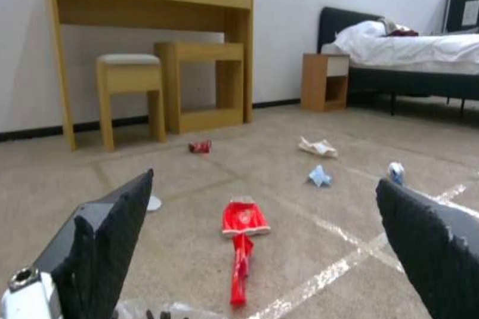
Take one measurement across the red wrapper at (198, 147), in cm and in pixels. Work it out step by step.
Physical size ≈ 13.1 cm
Edge pixels: (189, 149), (211, 145)
Size in pixels = √((211 − 189)² + (149 − 145)²) = 22 px
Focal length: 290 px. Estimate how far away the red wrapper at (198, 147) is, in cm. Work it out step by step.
Depth = focal length × physical size ÷ size in pixels = 290 × 13.1 ÷ 22 = 172.7 cm
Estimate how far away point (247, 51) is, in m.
2.346
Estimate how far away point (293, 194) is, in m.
1.250
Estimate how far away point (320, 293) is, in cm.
74.6
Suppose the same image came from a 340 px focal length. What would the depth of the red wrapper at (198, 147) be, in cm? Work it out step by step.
Depth = focal length × physical size ÷ size in pixels = 340 × 13.1 ÷ 22 = 202.5 cm
